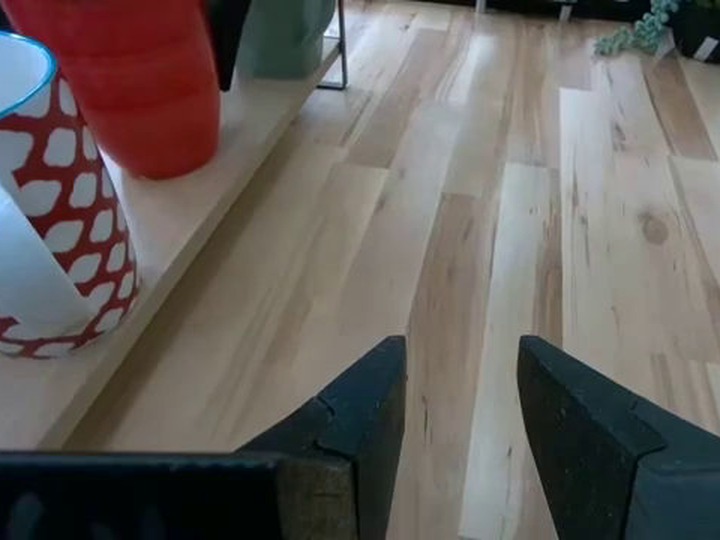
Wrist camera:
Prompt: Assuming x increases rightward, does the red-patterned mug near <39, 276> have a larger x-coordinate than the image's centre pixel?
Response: no

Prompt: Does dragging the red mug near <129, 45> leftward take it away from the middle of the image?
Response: yes

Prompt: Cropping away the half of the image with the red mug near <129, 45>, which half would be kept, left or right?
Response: right

